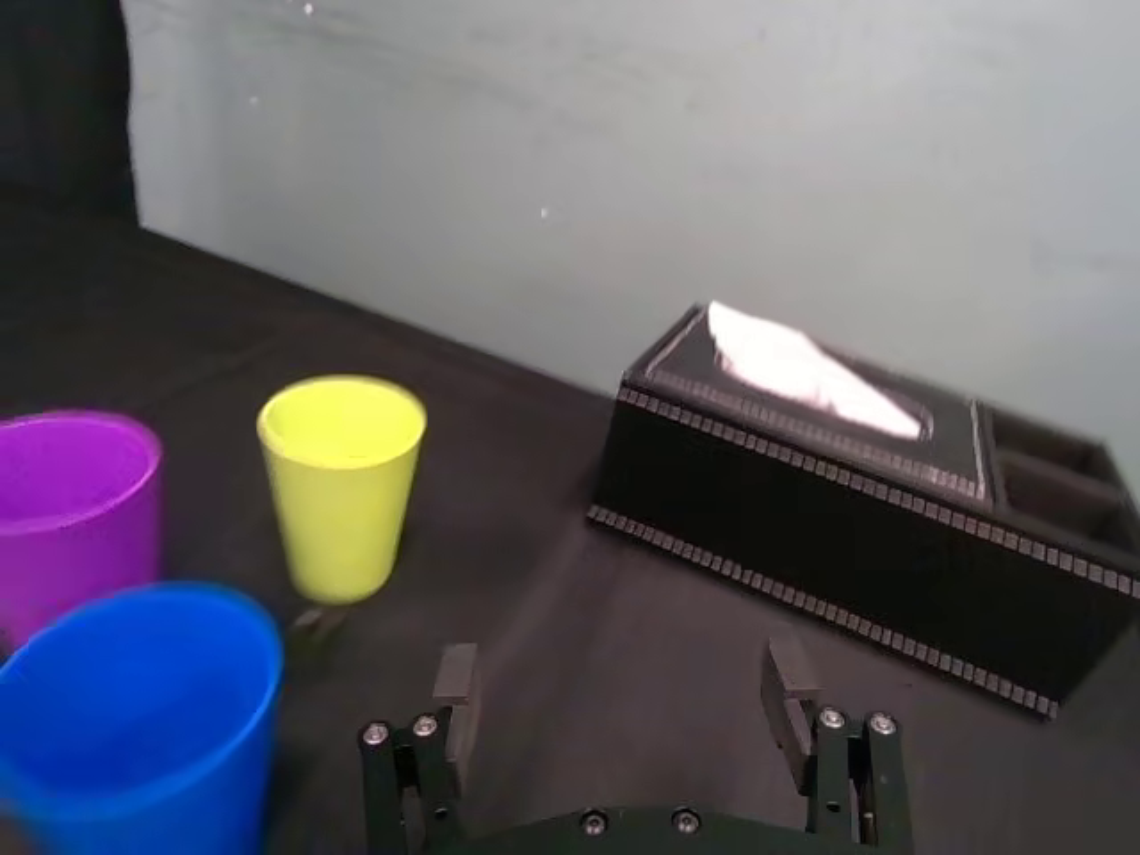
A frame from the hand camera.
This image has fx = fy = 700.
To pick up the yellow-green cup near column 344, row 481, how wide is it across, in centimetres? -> About 5.7 centimetres
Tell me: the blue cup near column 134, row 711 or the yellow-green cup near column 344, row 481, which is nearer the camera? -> The blue cup
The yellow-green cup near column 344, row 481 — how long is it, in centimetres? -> About 9.6 centimetres
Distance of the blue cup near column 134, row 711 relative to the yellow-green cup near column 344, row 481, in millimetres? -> About 97 millimetres
